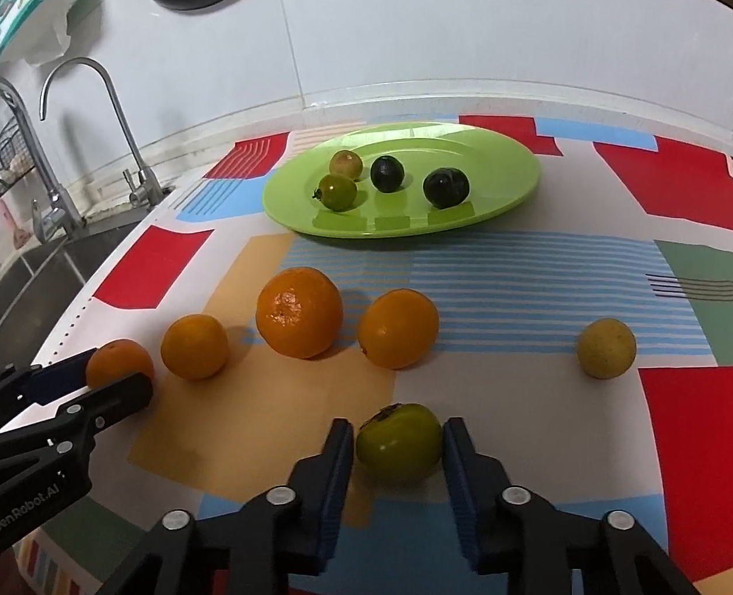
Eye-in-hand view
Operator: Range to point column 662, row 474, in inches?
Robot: 3.5
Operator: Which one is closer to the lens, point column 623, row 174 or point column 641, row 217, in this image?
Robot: point column 641, row 217
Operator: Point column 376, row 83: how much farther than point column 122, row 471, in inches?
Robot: 9.4
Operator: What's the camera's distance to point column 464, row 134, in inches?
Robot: 12.1
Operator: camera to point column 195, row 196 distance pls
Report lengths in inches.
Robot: 13.3
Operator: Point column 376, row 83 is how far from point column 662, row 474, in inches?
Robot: 17.3
